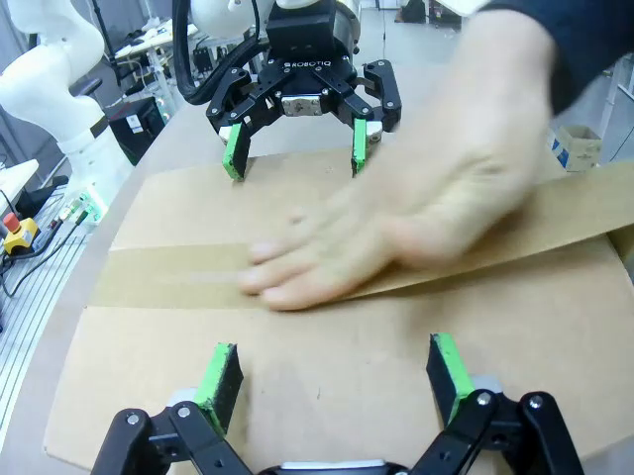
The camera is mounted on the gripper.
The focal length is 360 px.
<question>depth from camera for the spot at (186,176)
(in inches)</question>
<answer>12.3 in.</answer>
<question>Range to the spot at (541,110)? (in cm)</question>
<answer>13.7 cm from the camera.</answer>
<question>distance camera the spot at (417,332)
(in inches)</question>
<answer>The spot at (417,332) sits about 6.5 in away.</answer>
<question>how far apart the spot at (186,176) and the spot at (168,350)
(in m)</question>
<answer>I get 0.187 m.</answer>
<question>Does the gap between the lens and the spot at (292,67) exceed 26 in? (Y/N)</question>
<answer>N.</answer>
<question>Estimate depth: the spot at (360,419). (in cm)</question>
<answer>It's 14.0 cm away.</answer>
